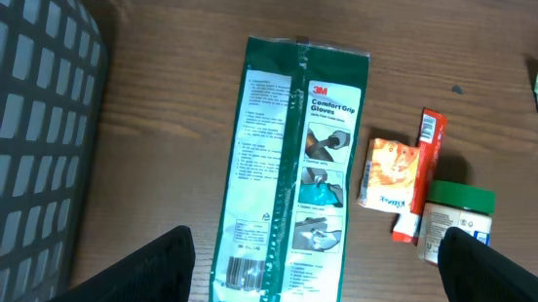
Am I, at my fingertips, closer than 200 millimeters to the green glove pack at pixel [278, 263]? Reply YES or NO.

NO

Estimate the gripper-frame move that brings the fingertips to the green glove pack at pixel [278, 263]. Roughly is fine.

It's 36 millimeters left, 189 millimeters down and 159 millimeters forward.

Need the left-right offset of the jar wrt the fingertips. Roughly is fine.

Probably 144 millimeters right.

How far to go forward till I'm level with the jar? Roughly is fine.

176 millimeters forward.

